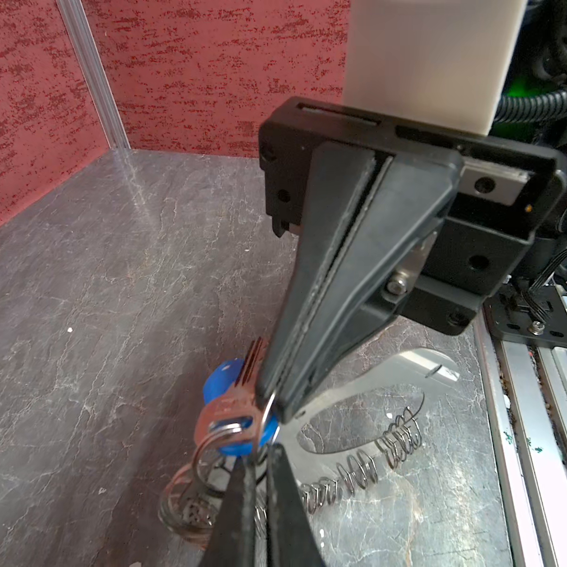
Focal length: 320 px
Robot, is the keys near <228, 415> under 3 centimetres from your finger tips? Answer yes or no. Yes.
